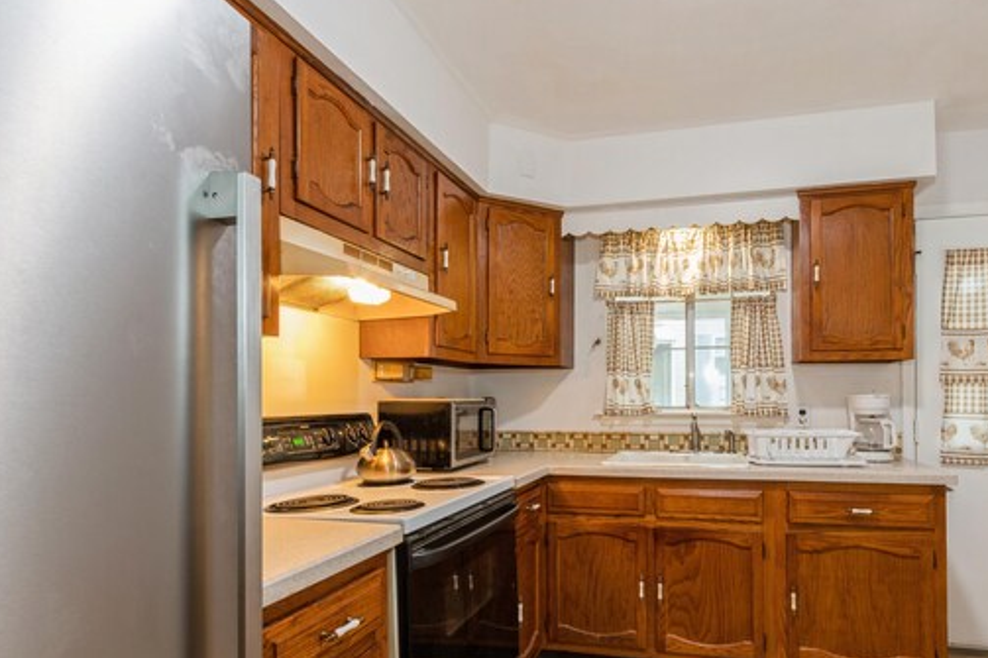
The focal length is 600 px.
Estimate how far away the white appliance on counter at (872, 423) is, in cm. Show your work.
Opposite edges: (868, 393), (878, 460)
Actual span ≈ 31.2 cm
Span in pixels = √((878 − 868)² + (460 − 393)²) = 68 px
Depth = focal length × actual span / span in pixels = 600 × 31.2 / 68 = 275.3 cm
